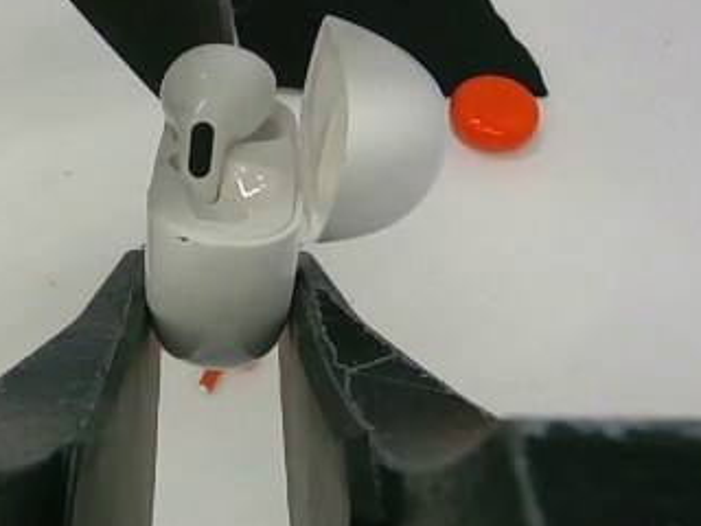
proximity winner the spot at [88, 380] vs the spot at [33, 336] ... The spot at [88, 380].
the spot at [220, 358] range from camera ... 116mm.
the spot at [347, 277] to the spot at [88, 380] dist ... 345mm.
